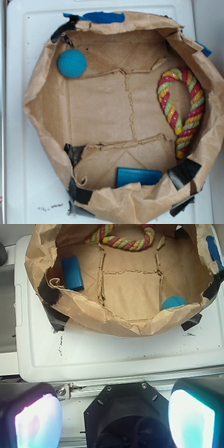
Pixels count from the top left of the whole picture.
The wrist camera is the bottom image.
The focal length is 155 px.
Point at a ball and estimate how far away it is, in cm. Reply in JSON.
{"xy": [174, 302], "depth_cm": 24.2}
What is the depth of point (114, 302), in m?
0.281
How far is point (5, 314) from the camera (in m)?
0.348
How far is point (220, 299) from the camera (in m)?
0.281
